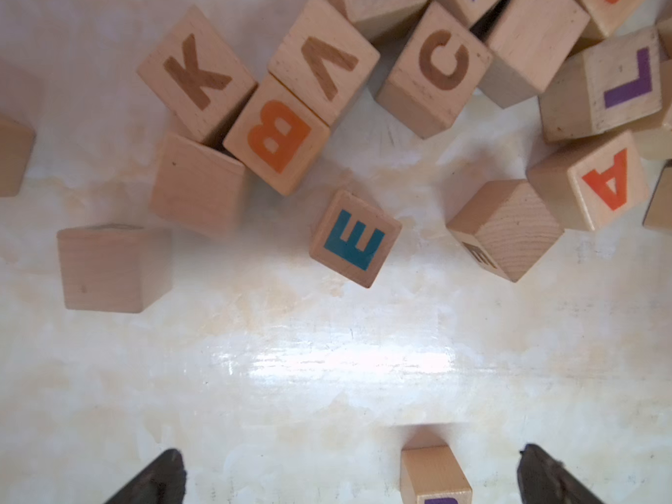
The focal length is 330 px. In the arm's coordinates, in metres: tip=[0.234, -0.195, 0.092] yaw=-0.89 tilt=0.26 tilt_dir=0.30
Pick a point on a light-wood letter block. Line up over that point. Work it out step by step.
Light-wood letter block: pixel (114, 257)
Going straight down, the gripper lands at: (332, 343)
Offset right in the picture ≈ -0.085 m
Offset up in the picture ≈ 0.049 m
Picture right, in the arm's axes = (cos(yaw), sin(yaw)) = (cos(-0.89), sin(-0.89)) = (0.629, -0.777)
Picture up, in the arm's axes = (-sin(yaw), cos(yaw)) = (0.777, 0.629)
Move = offset right · picture right + offset up · picture up = -0.085 · (0.629, -0.777) + 0.049 · (0.777, 0.629) = (-0.015, 0.097) m
Goal = tip + move = (0.234, -0.195) + (-0.015, 0.097) = (0.219, -0.098) m
Distance to move = √((-0.015)² + 0.097²) = 0.098 m
Lined up already (within 0.02 m)? 0.098 ≥ 0.02, so no
